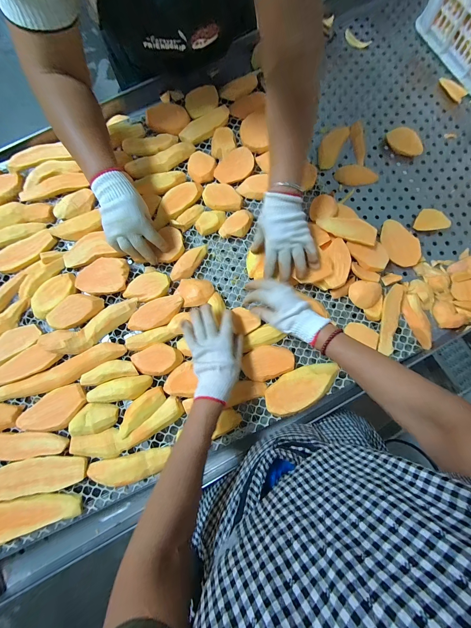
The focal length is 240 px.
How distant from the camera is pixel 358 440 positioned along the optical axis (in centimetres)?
39.3

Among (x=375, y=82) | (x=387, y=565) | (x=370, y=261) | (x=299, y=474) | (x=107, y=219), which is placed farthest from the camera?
(x=375, y=82)

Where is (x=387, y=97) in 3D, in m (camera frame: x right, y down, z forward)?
(0.391, -0.560, 0.622)

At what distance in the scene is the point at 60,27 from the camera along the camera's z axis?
15.46 inches

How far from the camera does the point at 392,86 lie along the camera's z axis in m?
0.624

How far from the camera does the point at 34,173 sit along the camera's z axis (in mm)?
550

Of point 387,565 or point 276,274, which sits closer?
point 387,565

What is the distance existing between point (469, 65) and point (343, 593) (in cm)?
103.4

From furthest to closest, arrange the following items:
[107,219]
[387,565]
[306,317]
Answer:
[107,219], [306,317], [387,565]

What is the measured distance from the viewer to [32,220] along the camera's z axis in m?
0.534

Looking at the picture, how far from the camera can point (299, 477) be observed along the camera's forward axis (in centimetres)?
26.0

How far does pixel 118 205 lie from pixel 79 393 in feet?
1.205

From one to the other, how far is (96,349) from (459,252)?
0.830m

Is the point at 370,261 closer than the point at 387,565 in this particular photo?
No

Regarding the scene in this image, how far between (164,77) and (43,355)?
0.738m

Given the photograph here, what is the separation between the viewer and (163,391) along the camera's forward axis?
0.479 metres

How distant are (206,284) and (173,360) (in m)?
0.174

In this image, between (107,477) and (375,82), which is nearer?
(107,477)

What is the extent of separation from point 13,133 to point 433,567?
234.2 centimetres

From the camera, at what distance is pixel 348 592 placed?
0.509ft

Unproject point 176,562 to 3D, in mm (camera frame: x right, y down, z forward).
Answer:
(-67, 280, 270)

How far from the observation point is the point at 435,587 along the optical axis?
14.4cm

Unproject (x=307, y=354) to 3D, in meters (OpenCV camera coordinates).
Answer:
(0.154, 0.086, 0.515)
